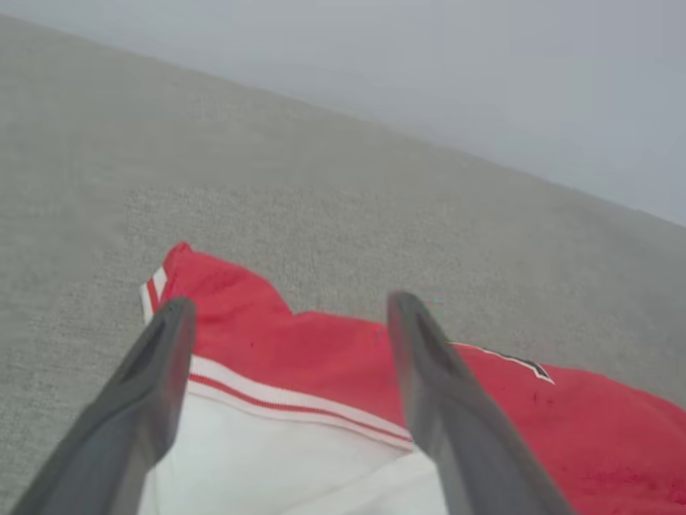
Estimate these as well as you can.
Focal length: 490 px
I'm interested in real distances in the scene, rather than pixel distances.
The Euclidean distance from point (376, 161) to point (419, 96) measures 27.9 cm.
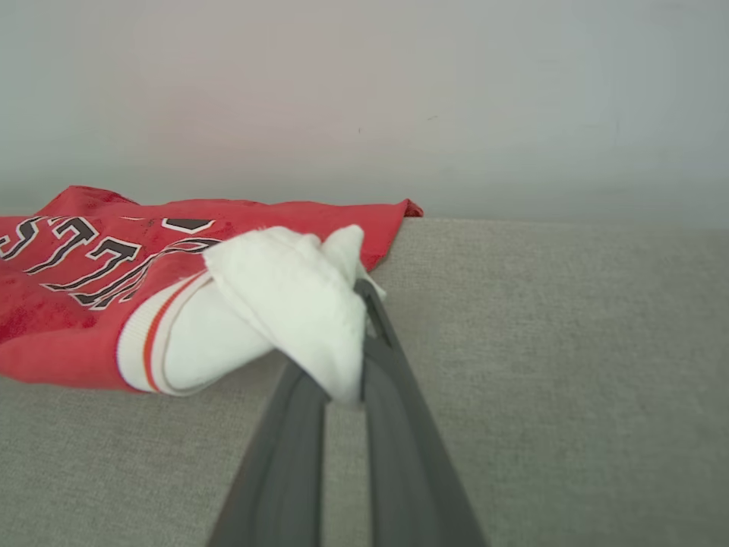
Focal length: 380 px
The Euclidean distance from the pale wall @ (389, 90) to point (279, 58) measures 9.7 cm.
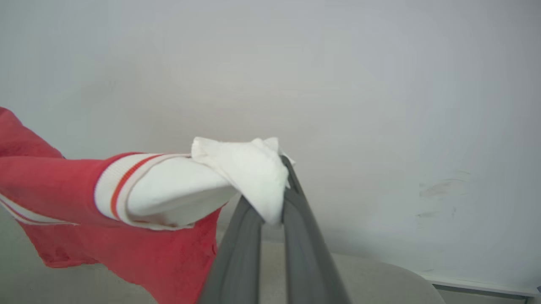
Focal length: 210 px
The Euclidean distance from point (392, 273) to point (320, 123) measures 33.3 cm.
